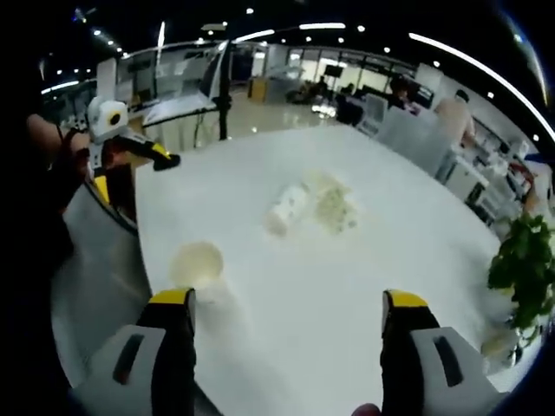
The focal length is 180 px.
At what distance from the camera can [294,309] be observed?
0.840 feet

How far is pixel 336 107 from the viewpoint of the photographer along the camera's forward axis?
4170 millimetres

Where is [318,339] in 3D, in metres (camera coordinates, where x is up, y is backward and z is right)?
(-0.191, -0.223, 0.048)

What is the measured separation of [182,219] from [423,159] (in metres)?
1.162

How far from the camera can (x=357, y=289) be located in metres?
0.292

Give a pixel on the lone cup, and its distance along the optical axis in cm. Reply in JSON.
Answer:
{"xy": [196, 263], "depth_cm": 18.9}

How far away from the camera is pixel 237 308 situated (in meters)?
0.244

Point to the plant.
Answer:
(525, 269)

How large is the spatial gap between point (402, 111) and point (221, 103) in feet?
3.328

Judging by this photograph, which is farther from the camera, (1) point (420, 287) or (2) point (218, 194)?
(2) point (218, 194)

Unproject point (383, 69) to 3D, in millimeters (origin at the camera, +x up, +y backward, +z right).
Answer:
(3862, -3378, 2660)

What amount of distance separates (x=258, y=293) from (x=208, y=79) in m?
0.729

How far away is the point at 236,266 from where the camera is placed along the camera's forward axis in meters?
0.299

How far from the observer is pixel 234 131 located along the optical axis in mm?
2926

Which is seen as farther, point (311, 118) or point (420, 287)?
point (311, 118)

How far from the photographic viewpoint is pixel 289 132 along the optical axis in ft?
2.672

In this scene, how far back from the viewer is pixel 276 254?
329 mm

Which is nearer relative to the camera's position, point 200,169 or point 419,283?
point 419,283

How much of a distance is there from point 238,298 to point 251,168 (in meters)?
0.380
